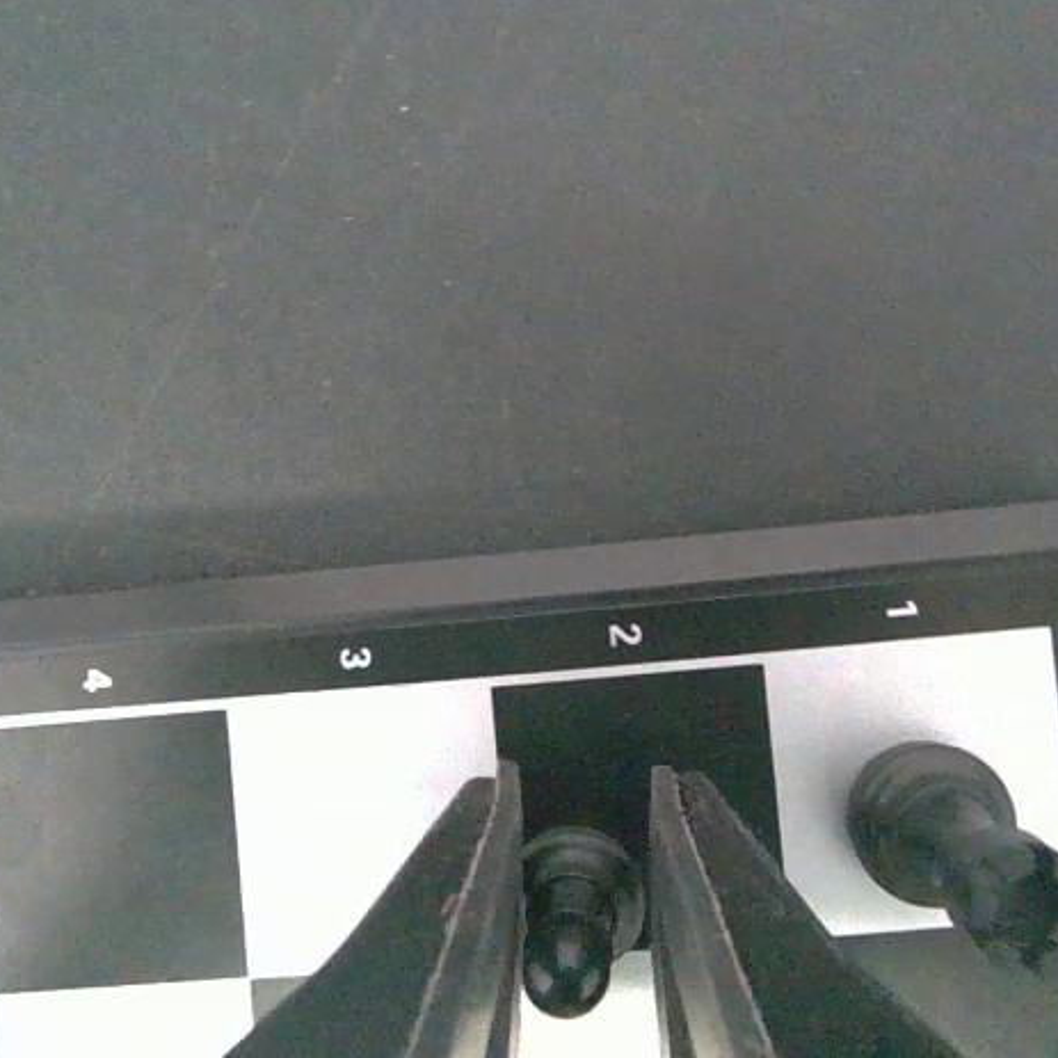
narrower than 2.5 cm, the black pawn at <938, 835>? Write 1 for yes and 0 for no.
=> 1
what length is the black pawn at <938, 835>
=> 2.7 cm
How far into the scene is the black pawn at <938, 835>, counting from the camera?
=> 8.6 cm
